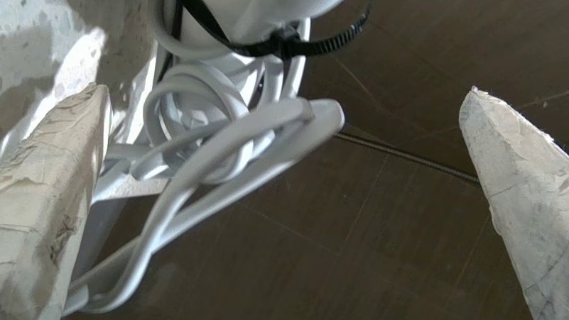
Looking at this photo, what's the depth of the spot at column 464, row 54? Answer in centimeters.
50.4

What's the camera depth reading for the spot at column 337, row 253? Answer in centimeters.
99.3

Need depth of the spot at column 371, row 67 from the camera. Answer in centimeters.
64.9

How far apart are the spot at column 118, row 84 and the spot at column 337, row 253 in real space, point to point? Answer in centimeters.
87.3

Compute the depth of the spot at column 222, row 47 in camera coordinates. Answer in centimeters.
12.9

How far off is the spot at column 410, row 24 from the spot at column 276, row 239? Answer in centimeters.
60.3

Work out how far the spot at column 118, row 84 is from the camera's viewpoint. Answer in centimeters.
16.7

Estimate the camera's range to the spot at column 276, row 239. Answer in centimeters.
98.7

